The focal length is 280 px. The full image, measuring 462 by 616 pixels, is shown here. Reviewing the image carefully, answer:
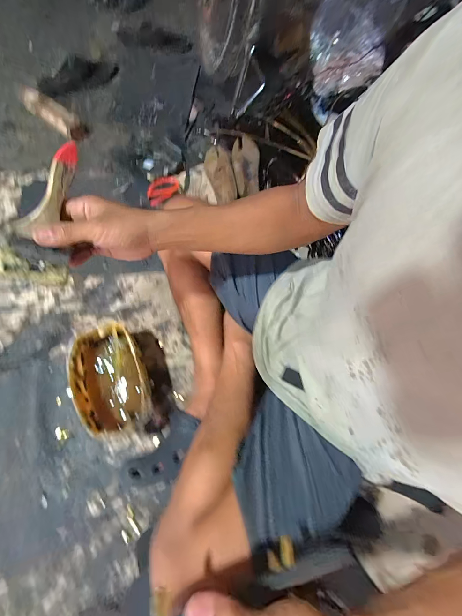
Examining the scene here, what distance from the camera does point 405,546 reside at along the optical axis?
582 mm

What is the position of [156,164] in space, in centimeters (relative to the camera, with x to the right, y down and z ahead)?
(-21.6, -41.6, 74.2)

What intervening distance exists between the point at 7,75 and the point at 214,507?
1.418 meters

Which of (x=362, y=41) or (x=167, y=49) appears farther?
(x=167, y=49)

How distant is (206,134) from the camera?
0.841 meters

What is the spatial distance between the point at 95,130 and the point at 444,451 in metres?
0.987

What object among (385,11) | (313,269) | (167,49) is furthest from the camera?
(167,49)

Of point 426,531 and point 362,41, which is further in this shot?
point 362,41

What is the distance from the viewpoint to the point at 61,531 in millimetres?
512

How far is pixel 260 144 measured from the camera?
79.2cm

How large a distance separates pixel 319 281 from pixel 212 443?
0.302 metres

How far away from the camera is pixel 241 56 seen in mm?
755

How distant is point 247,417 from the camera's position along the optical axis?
46.4 centimetres

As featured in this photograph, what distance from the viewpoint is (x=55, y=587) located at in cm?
49.5

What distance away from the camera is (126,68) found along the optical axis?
883mm

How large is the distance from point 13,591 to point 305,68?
1.458m

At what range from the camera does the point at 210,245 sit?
0.373 m

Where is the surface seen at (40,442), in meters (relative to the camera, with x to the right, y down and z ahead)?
(-0.373, 0.255, 0.547)

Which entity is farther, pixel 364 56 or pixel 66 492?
pixel 364 56

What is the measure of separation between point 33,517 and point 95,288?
0.439 meters

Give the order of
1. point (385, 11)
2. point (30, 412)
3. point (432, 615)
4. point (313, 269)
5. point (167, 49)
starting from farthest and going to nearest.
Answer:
point (167, 49)
point (385, 11)
point (30, 412)
point (313, 269)
point (432, 615)

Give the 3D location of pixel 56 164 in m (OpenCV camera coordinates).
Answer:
(-0.196, -0.162, 0.281)

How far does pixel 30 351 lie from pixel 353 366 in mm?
622
